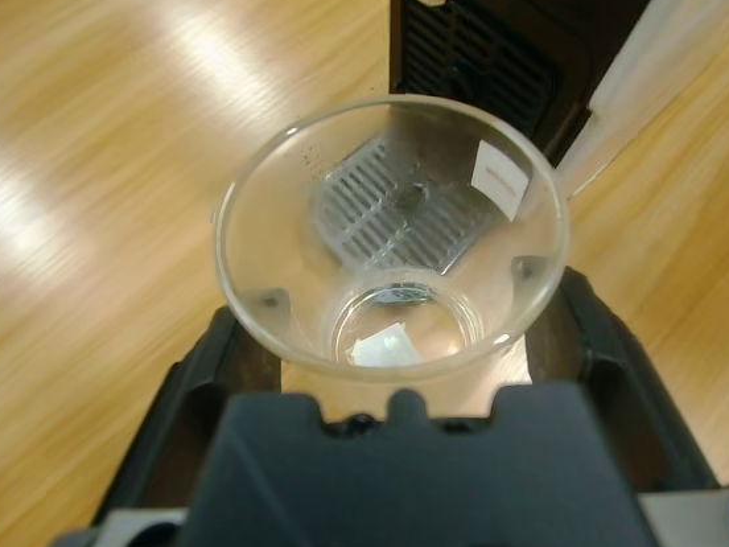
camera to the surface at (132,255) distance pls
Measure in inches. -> 9.1
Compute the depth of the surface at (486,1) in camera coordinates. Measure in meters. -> 0.129
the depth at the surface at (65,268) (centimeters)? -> 22.9
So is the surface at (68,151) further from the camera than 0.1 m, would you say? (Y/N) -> Y
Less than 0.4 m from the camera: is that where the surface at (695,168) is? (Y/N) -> Y
